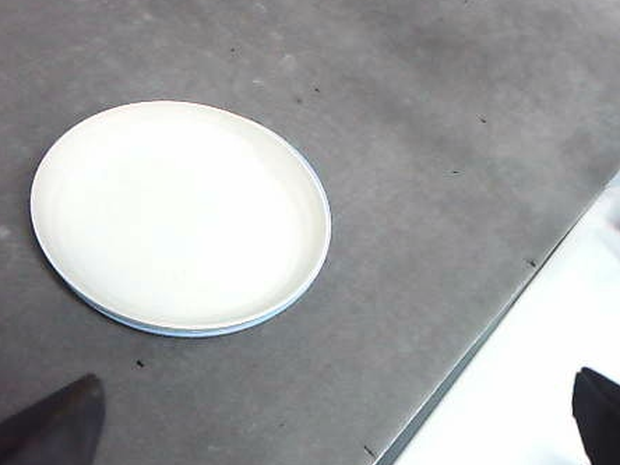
Question: How far away does the surface at [49, 402] sit from the point where this was shot?
(A) 11.0 cm
(B) 83.3 cm
(C) 42.4 cm
(D) 21.6 cm
Answer: A

Question: What is the range offset of the surface at [133, 243] behind the surface at [591, 432]?
(A) 35.0 cm
(B) 71.0 cm
Answer: A

Question: Depth reading at the surface at [522, 367]?
(A) 88.8 cm
(B) 46.7 cm
Answer: B

Question: Would you say the surface at [347, 286] sits under 110 cm away from the camera?
(A) Yes
(B) No
Answer: A

Question: how far apart the surface at [133, 243] and the surface at [347, 286]
(A) 15.9 cm
(B) 52.2 cm
(C) 8.7 cm
(D) 28.8 cm
Answer: A

Question: please estimate depth for the surface at [548, 388]
(A) 24.4 cm
(B) 46.1 cm
(C) 86.9 cm
Answer: B

Question: Tell me if the surface at [471, 268] is nearer to the camera than 30 cm.
(A) No
(B) Yes
Answer: A

